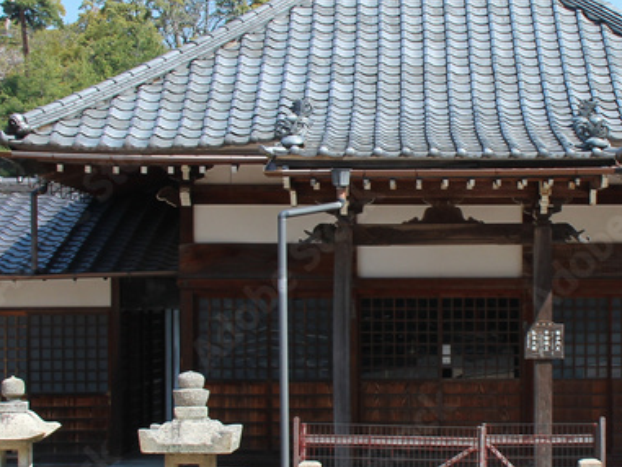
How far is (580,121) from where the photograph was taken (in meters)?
11.0

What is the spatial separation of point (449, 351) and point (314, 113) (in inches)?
118

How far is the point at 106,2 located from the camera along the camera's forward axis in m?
58.0

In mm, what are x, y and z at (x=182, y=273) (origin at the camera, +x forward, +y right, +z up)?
(12670, -1373, -437)

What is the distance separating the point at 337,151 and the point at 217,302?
2866 mm

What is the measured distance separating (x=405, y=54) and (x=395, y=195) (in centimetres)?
188

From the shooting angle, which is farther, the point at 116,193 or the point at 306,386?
the point at 116,193

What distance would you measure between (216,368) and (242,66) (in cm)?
335

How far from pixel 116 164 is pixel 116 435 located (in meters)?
3.99

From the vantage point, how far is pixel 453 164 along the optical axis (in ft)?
35.0

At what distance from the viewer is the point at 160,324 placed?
1541 centimetres

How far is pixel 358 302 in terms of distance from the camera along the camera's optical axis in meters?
12.6

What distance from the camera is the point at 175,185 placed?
1279 cm

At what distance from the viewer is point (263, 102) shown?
1223 cm

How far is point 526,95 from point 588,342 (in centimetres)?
283

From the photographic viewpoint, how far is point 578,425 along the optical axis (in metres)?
11.7

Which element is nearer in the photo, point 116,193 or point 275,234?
point 275,234

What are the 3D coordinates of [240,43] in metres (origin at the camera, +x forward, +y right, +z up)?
(13.36, -0.78, 2.16)

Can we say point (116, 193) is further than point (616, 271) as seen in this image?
Yes

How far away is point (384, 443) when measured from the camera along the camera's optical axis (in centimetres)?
959

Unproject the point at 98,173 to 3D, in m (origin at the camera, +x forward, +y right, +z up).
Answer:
(12.10, -2.14, 0.60)
